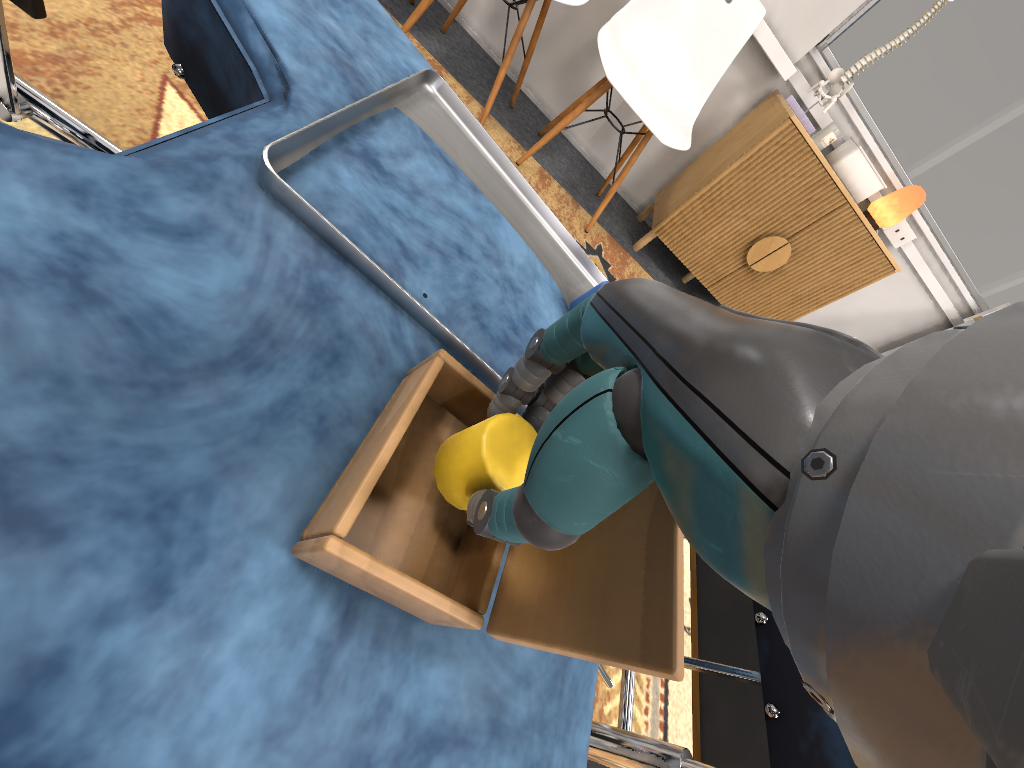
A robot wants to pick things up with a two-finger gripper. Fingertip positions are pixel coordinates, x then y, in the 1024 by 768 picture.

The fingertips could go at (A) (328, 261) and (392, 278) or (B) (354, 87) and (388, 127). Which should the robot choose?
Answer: B

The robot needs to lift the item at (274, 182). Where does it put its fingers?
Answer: [[343, 96], [374, 128]]

